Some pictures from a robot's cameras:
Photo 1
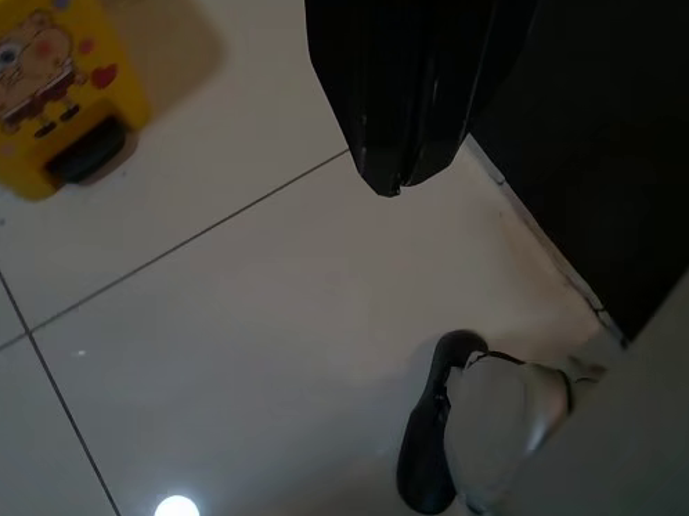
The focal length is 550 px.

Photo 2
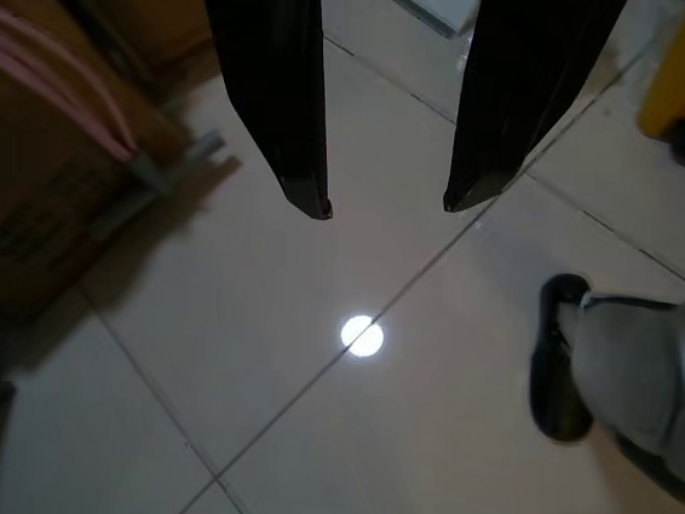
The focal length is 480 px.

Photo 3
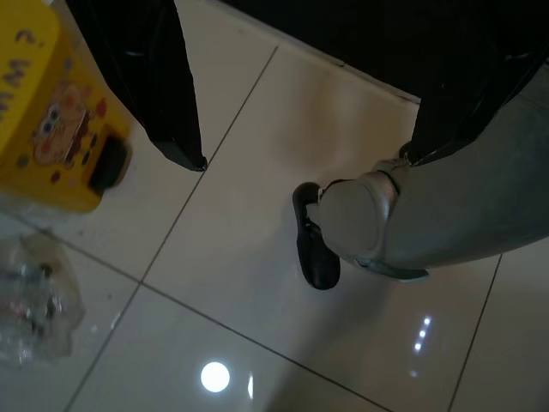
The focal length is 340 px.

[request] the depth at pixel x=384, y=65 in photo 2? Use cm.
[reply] roughly 74.8 centimeters
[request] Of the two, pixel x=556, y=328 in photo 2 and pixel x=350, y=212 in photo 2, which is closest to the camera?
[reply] pixel x=556, y=328 in photo 2
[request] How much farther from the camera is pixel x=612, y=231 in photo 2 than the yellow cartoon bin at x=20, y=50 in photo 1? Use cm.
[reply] 15.8 centimeters
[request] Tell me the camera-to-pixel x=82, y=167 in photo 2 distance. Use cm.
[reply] roughly 55.8 centimeters
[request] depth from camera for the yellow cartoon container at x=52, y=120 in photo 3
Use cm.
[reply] roughly 39.8 centimeters
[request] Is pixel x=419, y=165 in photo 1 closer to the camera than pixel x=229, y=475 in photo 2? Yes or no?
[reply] yes
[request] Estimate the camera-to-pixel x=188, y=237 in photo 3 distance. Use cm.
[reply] roughly 59.1 centimeters
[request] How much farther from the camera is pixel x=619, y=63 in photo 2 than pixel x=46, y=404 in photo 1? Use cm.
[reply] 10.5 centimeters
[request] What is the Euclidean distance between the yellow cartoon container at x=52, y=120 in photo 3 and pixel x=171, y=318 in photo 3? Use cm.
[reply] roughly 34.1 centimeters
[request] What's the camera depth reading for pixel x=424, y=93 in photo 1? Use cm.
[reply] roughly 7.6 centimeters
